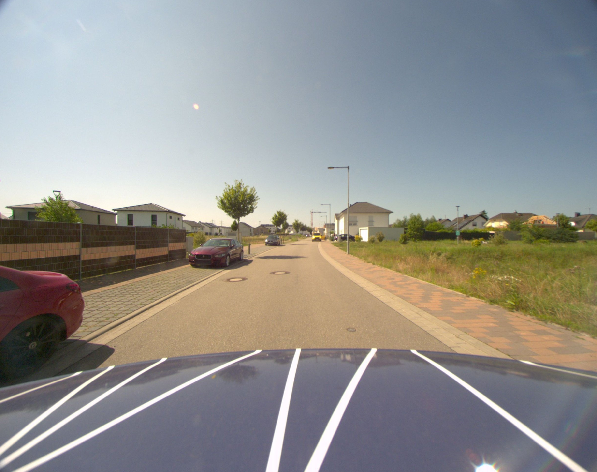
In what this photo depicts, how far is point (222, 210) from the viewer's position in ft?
55.7

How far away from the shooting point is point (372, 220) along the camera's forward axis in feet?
148

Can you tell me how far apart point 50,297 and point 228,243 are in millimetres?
10155

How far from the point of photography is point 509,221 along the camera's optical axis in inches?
2332

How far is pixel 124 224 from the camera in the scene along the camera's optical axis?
44537mm

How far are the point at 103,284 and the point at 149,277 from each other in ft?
5.07

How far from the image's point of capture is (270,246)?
29921 millimetres

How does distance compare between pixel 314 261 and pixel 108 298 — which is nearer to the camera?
pixel 108 298

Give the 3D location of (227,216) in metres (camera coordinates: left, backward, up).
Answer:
(5.31, -16.98, 1.50)

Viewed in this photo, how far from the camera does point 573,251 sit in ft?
64.0

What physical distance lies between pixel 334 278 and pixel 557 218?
8808cm

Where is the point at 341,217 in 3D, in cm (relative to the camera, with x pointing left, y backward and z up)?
(-1023, -5261, 441)

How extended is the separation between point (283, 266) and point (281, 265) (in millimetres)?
566

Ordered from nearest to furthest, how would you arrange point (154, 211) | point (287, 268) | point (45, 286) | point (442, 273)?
point (45, 286) → point (442, 273) → point (287, 268) → point (154, 211)

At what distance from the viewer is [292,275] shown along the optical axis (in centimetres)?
924

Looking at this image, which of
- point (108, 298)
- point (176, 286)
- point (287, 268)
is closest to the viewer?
point (108, 298)

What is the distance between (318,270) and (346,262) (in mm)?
3119

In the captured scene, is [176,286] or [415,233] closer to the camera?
[176,286]

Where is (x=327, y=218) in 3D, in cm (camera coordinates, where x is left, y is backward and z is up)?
(-760, -5895, 473)

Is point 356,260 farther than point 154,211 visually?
No

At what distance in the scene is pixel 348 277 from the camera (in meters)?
8.59

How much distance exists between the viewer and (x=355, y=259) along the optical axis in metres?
14.2

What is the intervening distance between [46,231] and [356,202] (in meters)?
48.7
